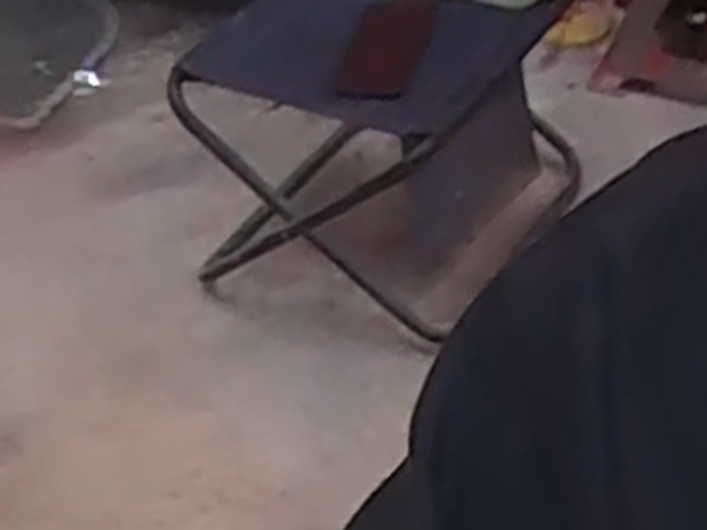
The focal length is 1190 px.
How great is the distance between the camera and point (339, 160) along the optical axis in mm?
1430

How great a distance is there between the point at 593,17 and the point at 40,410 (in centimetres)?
93.0

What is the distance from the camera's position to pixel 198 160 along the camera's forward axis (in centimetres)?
153.5

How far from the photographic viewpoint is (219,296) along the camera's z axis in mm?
1307

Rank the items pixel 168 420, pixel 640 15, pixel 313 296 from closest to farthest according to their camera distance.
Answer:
pixel 168 420 → pixel 313 296 → pixel 640 15

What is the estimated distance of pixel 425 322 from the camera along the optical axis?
4.134 feet

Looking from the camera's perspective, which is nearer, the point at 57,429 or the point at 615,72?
the point at 57,429

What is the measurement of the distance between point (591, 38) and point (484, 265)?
1.679ft

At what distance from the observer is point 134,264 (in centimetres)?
137.6

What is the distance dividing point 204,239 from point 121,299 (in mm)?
140

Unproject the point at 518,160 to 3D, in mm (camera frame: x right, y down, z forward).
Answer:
(181, -115, 1321)

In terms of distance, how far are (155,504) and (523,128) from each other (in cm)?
56.9

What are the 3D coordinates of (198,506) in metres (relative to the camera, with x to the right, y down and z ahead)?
(-0.143, 0.223, 1.093)

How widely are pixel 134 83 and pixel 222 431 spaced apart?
0.663 meters

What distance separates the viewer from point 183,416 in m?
1.183

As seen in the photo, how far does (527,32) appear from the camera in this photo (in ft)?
3.961

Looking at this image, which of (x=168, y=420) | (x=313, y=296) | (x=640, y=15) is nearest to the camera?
(x=168, y=420)

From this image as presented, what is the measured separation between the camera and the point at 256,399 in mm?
1202

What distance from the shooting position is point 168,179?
1520mm

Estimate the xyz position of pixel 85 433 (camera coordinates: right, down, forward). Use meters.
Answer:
(-0.267, 0.168, 1.185)

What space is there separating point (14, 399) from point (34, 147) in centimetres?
48.6

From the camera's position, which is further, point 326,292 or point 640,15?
point 640,15

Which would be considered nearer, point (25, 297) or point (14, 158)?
point (25, 297)
